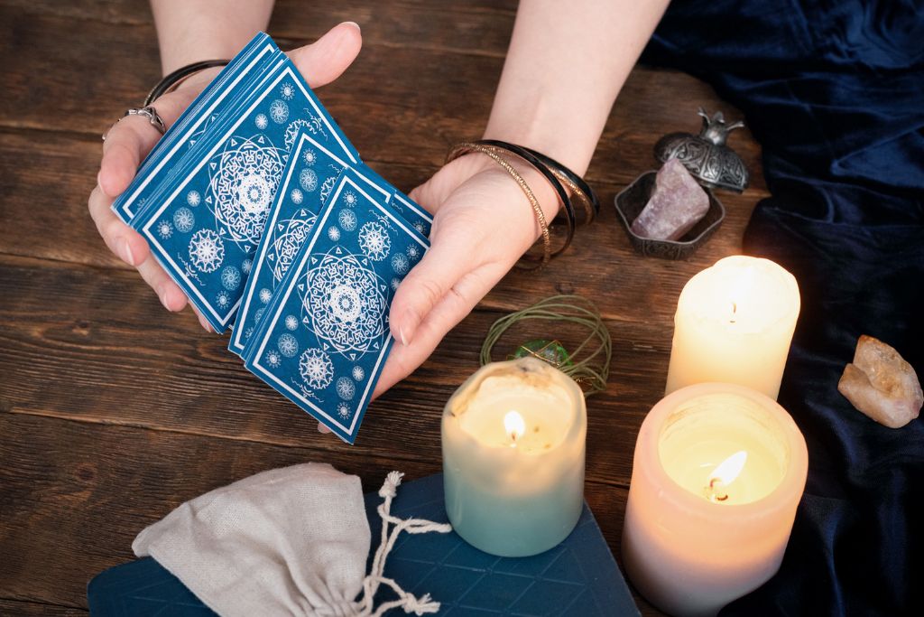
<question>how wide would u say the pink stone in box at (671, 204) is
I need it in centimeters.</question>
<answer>4.3 cm.</answer>
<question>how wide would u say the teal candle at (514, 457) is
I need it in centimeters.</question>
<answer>6.4 cm.</answer>
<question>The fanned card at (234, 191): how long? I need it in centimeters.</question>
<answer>12.6 cm.</answer>
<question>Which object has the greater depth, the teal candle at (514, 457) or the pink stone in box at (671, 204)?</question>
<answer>The pink stone in box.</answer>
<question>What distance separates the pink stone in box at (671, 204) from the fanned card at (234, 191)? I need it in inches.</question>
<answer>9.8 in.</answer>
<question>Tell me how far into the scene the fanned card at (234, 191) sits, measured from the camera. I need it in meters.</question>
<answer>0.694 m.</answer>
